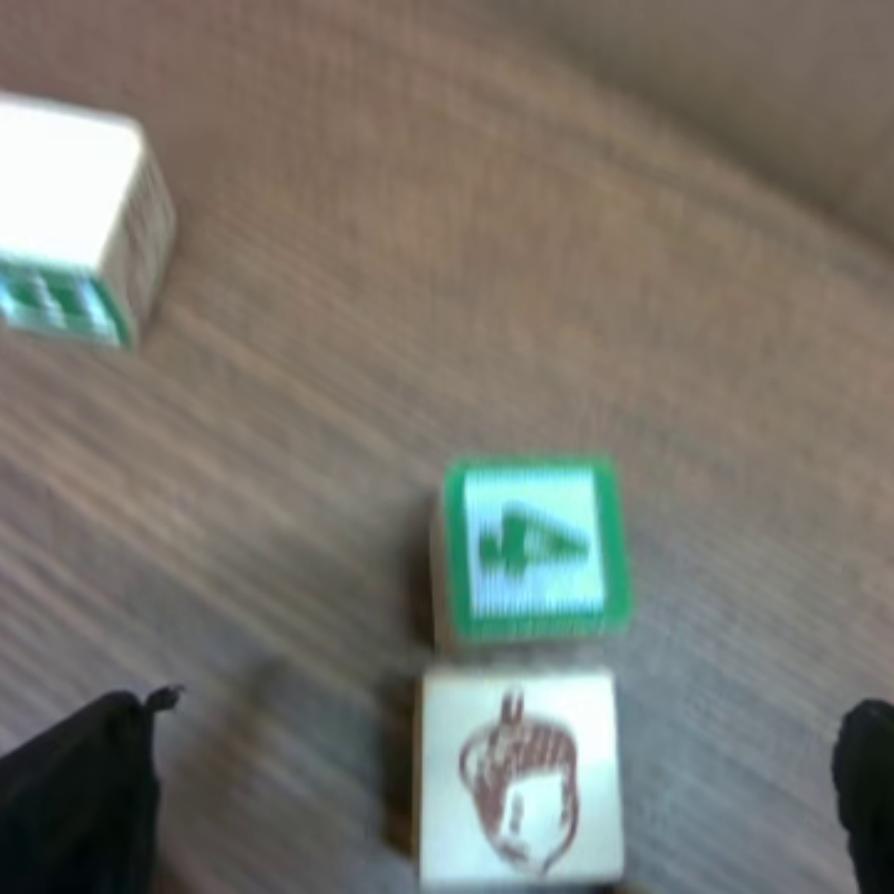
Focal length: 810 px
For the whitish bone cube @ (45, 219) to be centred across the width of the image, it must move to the right.
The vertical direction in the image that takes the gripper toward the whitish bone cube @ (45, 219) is up.
